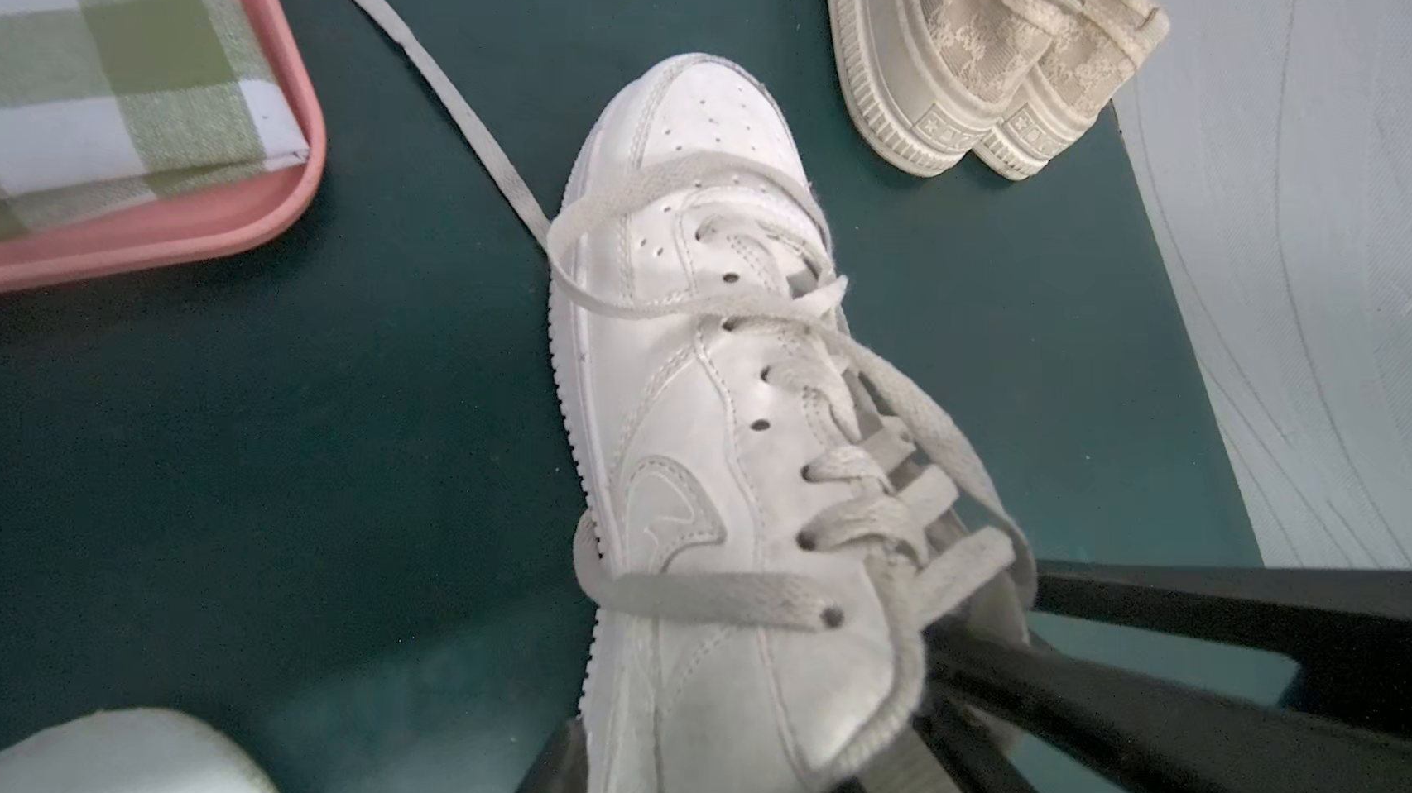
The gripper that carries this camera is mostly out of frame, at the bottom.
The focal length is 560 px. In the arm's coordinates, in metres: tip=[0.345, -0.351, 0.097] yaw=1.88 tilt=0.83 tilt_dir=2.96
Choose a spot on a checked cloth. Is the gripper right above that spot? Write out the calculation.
Checked cloth: pixel (74, 93)
Going straight down, the gripper lands at: (694, 761)
Gap right in the picture: about -0.122 m
Gap up in the picture: about 0.127 m
Picture right, in the arm's axes = (cos(yaw), sin(yaw)) = (cos(1.88), sin(1.88)) = (-0.304, 0.953)
Picture up, in the arm's axes = (-sin(yaw), cos(yaw)) = (-0.953, -0.304)
Move = gap right * picture right + gap up * picture up = -0.122 * (-0.304, 0.953) + 0.127 * (-0.953, -0.304) = (-0.084, -0.155) m
New position = tip + move = (0.345, -0.351) + (-0.084, -0.155) = (0.261, -0.506) m
Length of the move = sqrt((-0.084)^2 + (-0.155)^2) = 0.176 m
Lined up (within 0.02 m)? 0.176 >= 0.02, so no
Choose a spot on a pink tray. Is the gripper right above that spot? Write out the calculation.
Pink tray: pixel (161, 237)
Going straight down, the gripper lands at: (694, 761)
Gap right in the picture: about -0.104 m
Gap up in the picture: about 0.101 m
Picture right, in the arm's axes = (cos(yaw), sin(yaw)) = (cos(1.88), sin(1.88)) = (-0.304, 0.953)
Picture up, in the arm's axes = (-sin(yaw), cos(yaw)) = (-0.953, -0.304)
Move = gap right * picture right + gap up * picture up = -0.104 * (-0.304, 0.953) + 0.101 * (-0.953, -0.304) = (-0.065, -0.130) m
New position = tip + move = (0.345, -0.351) + (-0.065, -0.130) = (0.280, -0.481) m
Length of the move = sqrt((-0.065)^2 + (-0.130)^2) = 0.145 m
Lined up (within 0.02 m)? 0.145 >= 0.02, so no
